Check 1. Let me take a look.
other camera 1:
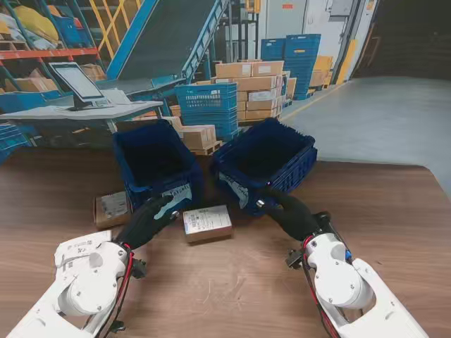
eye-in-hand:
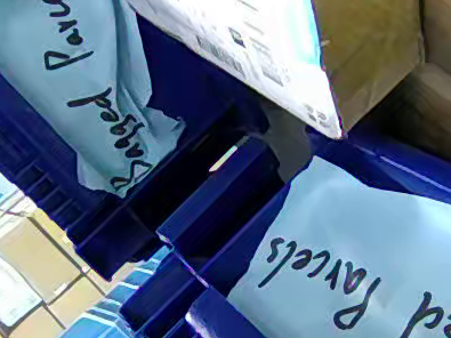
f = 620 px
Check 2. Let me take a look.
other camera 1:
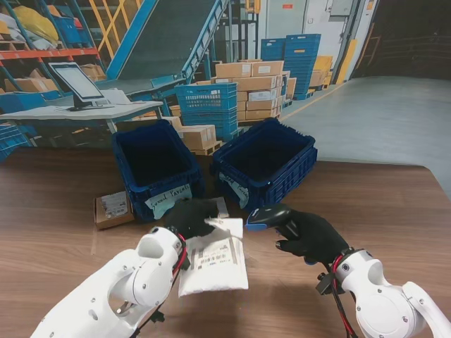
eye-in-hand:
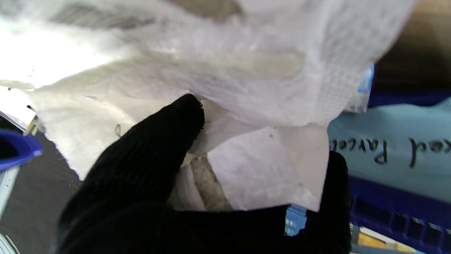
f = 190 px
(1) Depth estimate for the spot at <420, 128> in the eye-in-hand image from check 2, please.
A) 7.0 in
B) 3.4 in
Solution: A)
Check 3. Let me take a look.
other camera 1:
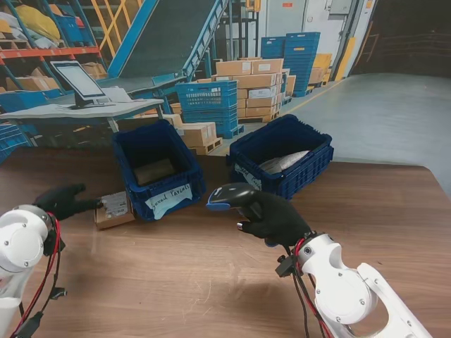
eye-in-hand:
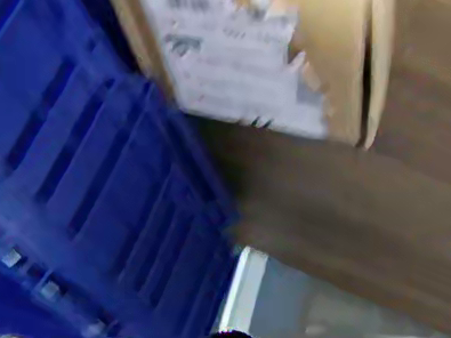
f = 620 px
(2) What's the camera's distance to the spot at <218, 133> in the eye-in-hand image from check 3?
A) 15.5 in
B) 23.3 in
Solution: A)
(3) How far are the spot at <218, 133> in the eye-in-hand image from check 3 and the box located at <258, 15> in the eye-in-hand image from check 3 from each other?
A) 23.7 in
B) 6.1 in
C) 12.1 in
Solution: B)
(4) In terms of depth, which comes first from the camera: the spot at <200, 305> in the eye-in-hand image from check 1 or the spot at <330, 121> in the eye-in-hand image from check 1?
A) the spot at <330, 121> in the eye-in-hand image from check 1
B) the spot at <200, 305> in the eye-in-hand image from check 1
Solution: A)
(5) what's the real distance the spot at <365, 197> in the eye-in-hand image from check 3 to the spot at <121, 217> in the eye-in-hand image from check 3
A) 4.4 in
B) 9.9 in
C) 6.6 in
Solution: C)
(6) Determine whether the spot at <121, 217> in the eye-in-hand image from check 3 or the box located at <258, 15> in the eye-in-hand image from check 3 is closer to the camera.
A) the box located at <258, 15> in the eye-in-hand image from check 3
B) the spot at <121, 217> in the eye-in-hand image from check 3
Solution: A)
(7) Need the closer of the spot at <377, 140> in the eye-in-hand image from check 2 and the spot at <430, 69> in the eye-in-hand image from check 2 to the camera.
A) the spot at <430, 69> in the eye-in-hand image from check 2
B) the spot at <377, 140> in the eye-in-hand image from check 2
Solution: A)
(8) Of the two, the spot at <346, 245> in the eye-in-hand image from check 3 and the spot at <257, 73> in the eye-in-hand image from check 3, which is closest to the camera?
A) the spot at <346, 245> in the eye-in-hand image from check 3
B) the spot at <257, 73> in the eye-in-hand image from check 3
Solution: B)
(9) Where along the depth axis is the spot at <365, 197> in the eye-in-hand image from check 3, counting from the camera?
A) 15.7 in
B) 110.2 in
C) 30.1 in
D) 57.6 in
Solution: A)
